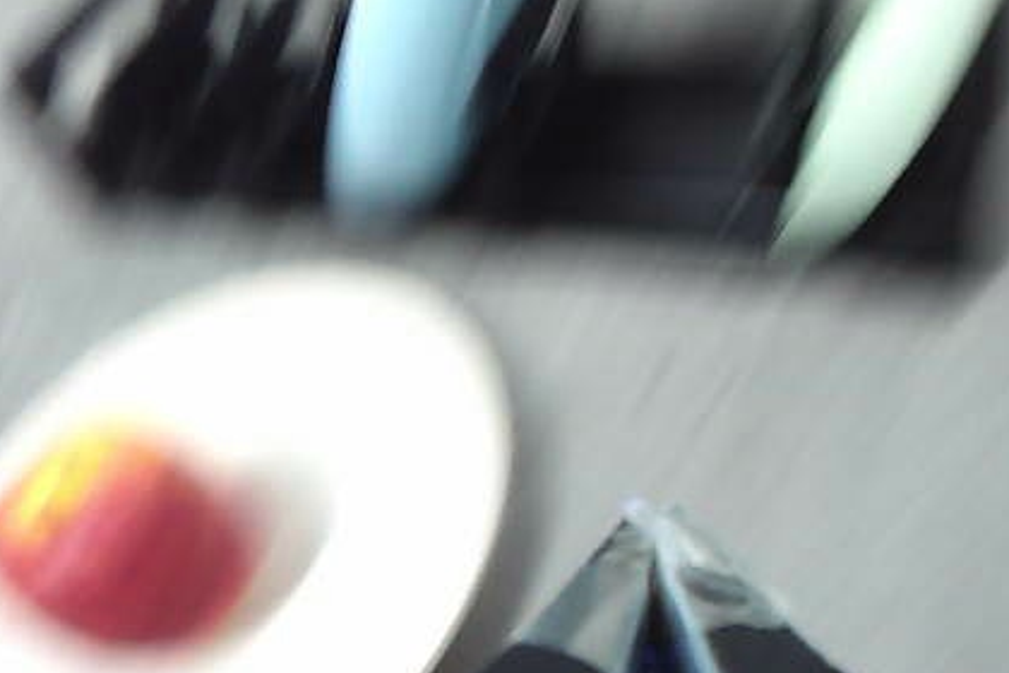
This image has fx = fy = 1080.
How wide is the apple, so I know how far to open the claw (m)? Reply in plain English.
About 0.072 m, judging by the image.
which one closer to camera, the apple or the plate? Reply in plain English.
The apple, I think.
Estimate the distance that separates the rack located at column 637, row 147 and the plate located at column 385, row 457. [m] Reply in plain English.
Somewhere around 0.176 m.
